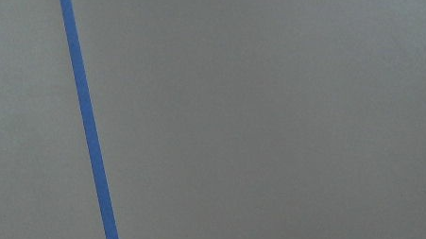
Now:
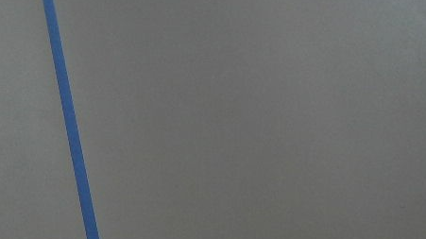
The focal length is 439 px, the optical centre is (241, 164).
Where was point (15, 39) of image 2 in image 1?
[26, 11]
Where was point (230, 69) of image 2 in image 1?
[249, 45]
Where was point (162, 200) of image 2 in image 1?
[179, 181]
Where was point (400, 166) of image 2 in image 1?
out of view
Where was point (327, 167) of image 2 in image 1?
[350, 149]
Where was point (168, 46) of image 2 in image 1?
[185, 20]
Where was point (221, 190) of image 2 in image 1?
[240, 171]
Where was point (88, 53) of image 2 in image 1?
[101, 27]
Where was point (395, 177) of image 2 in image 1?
[421, 160]
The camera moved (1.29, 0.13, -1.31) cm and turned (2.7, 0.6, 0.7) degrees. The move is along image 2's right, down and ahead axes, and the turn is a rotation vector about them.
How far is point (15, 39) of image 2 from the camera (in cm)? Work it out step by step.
In image 1: (26, 11)
Lens distortion: small
Without the rotation = (26, 11) rotated by (-2.7, -0.6, -0.7) degrees = (22, 36)
Disparity in x = 22 - 15 = 7 px, too small to triangulate
Estimated depth ≈ 42.1 cm
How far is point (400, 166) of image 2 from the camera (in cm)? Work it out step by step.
In image 1: out of view, so can't triangulate
Estimated depth ≈ 38.3 cm
